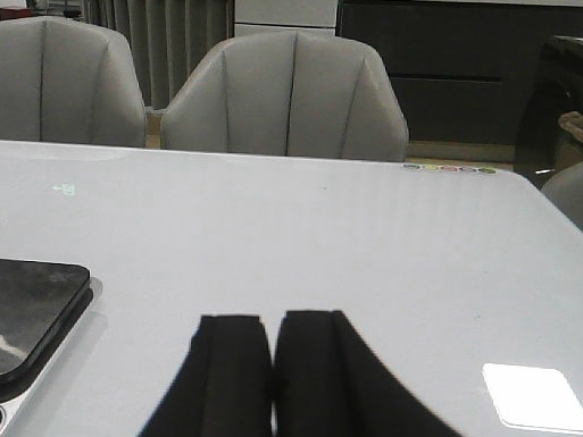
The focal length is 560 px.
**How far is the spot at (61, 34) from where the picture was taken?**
44.6 in

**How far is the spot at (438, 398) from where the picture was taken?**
15.8 in

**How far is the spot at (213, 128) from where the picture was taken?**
44.1 in

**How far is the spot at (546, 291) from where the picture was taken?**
21.5 in

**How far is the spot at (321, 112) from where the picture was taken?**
44.6 in

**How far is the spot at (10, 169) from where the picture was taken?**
30.2 in

